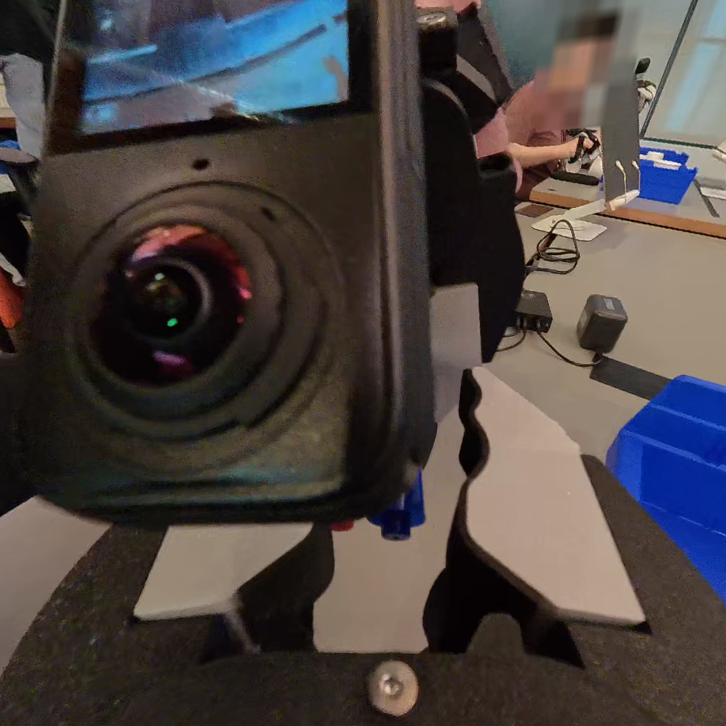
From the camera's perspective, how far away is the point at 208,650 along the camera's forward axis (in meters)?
0.055

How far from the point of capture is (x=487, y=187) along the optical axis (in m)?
0.103

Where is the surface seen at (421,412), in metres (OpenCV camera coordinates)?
(0.006, 0.005, 0.043)

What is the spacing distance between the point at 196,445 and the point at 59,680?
0.135ft

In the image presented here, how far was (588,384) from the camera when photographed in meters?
0.504

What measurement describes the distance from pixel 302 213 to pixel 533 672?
0.195 ft

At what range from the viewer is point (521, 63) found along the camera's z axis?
113.90 inches

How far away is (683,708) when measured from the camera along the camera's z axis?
0.146 ft

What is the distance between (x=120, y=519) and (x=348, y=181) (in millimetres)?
42

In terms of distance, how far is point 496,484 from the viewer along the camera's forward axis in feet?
0.259

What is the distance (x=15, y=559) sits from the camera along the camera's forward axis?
236 millimetres

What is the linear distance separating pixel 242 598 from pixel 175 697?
0.015 m

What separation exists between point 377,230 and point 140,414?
0.096 feet

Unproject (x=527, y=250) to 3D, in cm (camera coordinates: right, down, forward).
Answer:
(40.0, -26.5, 99.5)

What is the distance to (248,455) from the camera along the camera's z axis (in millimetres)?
39

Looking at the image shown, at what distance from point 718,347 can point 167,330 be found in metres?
0.817

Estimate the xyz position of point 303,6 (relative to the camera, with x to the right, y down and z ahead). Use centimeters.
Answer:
(-0.6, -4.0, 5.1)

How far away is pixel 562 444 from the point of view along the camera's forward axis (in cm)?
9.0
